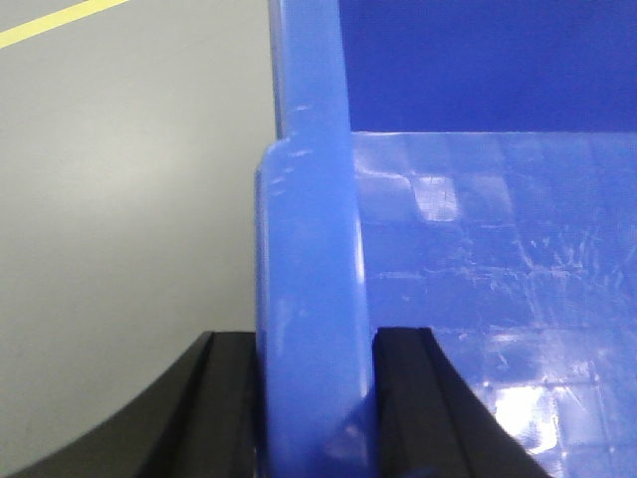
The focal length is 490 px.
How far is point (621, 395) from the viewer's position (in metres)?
0.282

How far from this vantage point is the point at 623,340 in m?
0.290

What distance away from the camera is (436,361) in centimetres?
9.2

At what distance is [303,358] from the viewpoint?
0.086 meters

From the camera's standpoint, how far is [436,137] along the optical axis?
0.321m

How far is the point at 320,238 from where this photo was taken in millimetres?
91

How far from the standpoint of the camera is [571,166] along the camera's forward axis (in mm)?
327

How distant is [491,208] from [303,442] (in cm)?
25.4

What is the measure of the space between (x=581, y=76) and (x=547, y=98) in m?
0.021

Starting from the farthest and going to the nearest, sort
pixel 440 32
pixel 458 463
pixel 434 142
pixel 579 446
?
1. pixel 434 142
2. pixel 579 446
3. pixel 440 32
4. pixel 458 463

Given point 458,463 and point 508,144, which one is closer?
point 458,463

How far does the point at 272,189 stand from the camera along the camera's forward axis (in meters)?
0.094

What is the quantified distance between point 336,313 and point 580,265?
26.6 centimetres

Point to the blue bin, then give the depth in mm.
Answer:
(498, 250), 297 mm

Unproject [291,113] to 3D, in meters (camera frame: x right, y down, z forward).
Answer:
(-0.003, -0.022, 0.102)

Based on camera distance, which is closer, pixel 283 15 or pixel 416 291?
pixel 283 15

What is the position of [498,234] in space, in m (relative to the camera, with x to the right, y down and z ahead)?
(0.117, 0.010, 0.300)

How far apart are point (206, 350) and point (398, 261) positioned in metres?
0.209
